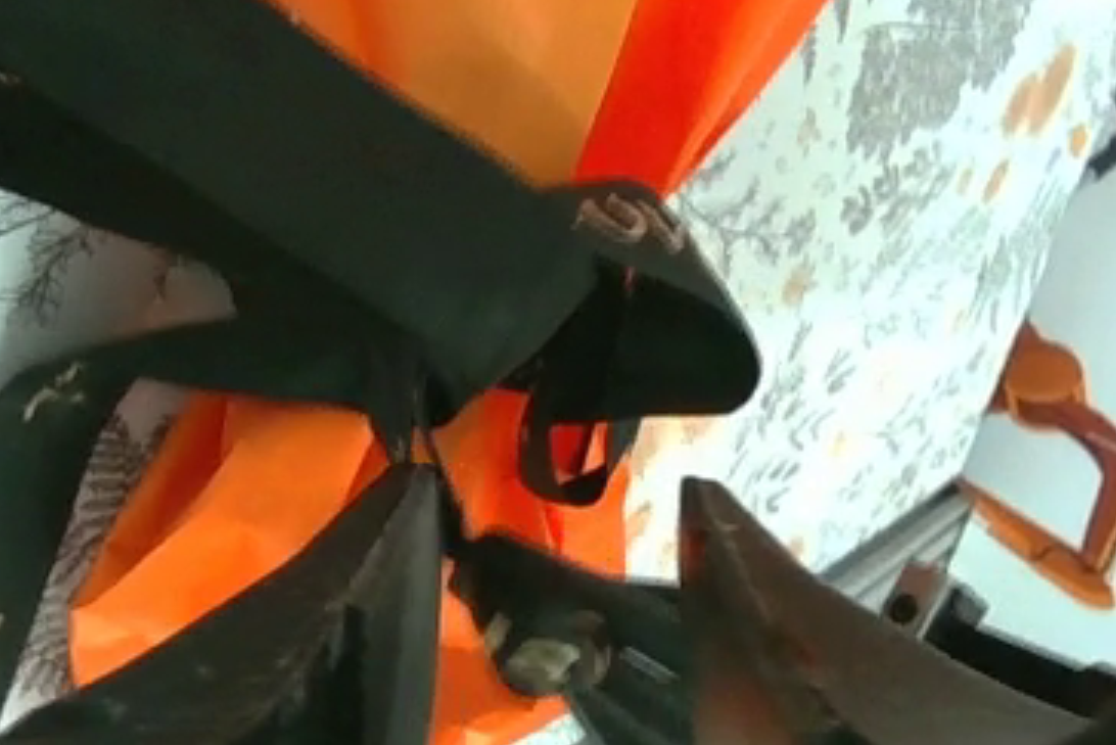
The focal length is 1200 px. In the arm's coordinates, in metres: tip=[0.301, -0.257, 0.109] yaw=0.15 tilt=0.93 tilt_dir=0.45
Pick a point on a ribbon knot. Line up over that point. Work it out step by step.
Ribbon knot: pixel (498, 265)
Going straight down, the gripper lands at: (380, 398)
Gap right in the image: about 0.013 m
Gap up in the image: about 0.019 m
Image right, in the arm's axes = (cos(yaw), sin(yaw)) = (cos(0.15), sin(0.15)) = (0.989, 0.149)
Image up, in the arm's axes = (-sin(yaw), cos(yaw)) = (-0.149, 0.989)
Move = gap right * image right + gap up * image up = 0.013 * (0.989, 0.149) + 0.019 * (-0.149, 0.989) = (0.010, 0.021) m
Goal = tip + move = (0.301, -0.257) + (0.010, 0.021) = (0.311, -0.236) m
Distance to move = sqrt(0.010^2 + 0.021^2) = 0.023 m
Lined up before moving (within 0.02 m)? 0.023 >= 0.02, so no
